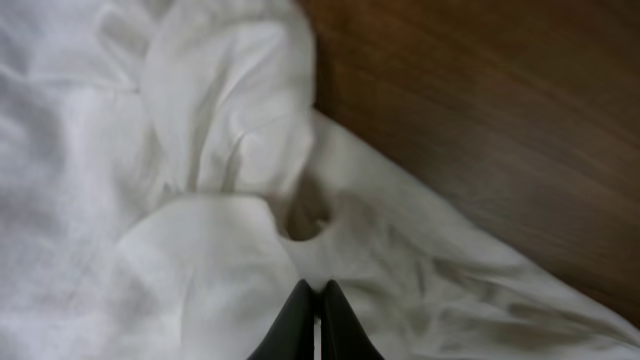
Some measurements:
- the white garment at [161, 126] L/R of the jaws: left
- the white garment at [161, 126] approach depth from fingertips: 53 millimetres
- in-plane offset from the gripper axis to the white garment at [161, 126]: 62 millimetres left, then 35 millimetres up
